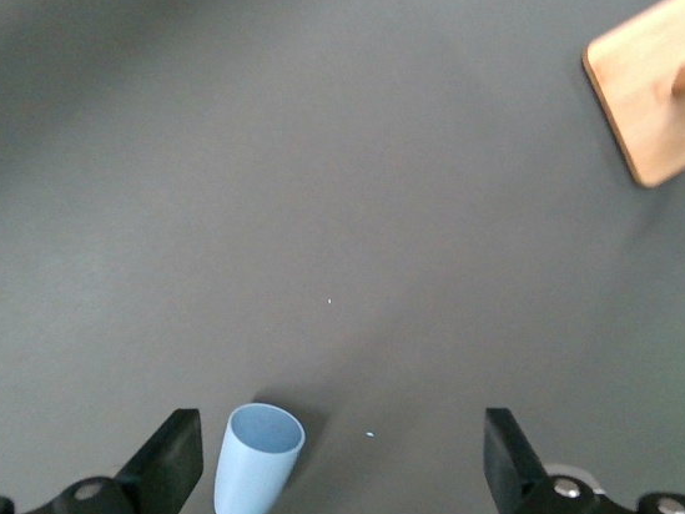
Q: Estimate, in the real 3D scene, the distance from the surface at 553,432 to the surface at 89,15. No need to be exact.
A: Close to 661 millimetres.
Q: How far is the surface at 553,432 from me, looking through this camera? No need to be exact.
A: Around 553 millimetres.
Q: What is the depth value of the surface at 89,15? No need to be exact.
A: I'd say 468 millimetres.
Q: Next, the distance between the surface at 240,477 and the surface at 272,82. No need to be exact.
A: About 380 millimetres.
Q: Is the gap between the camera and the surface at 650,26 smaller than 610 millimetres? (Y/N)
A: Y.
